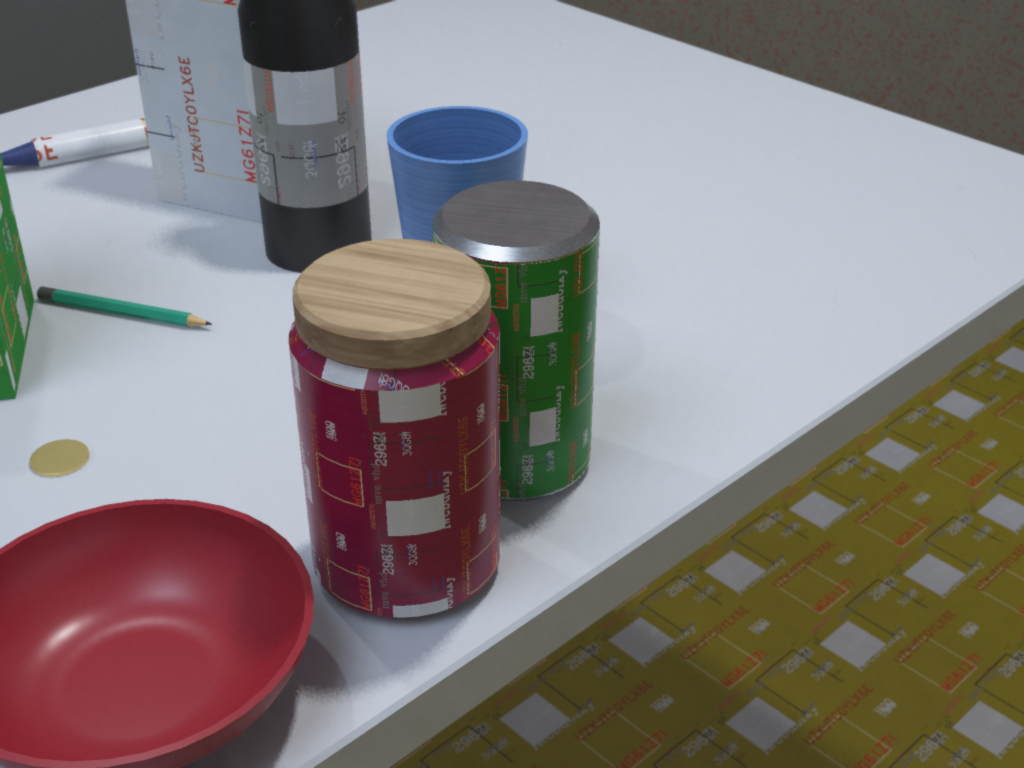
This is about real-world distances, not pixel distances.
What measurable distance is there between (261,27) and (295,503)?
246mm

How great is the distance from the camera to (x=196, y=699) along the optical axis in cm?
47.4

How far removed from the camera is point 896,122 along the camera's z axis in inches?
35.69

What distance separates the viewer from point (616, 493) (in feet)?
1.89

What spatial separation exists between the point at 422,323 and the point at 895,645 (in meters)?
1.41

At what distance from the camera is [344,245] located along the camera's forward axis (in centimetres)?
73.1

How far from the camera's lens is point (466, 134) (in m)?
0.66

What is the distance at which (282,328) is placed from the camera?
68.7cm

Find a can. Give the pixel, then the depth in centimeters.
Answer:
(535, 322), 51.8 centimeters

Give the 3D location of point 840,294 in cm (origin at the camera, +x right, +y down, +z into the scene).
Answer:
(17.5, -4.8, 71.6)

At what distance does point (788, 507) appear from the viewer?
193.9cm

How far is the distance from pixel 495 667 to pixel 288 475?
13.6 cm

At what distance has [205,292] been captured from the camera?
71.8 cm

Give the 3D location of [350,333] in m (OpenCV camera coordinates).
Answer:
(-0.053, -0.017, 0.441)

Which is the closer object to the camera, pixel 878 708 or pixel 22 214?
pixel 22 214

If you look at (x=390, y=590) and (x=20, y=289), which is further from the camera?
(x=20, y=289)

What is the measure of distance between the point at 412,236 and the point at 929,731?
1.20 m

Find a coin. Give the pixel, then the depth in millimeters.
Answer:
[59,458], 593 millimeters
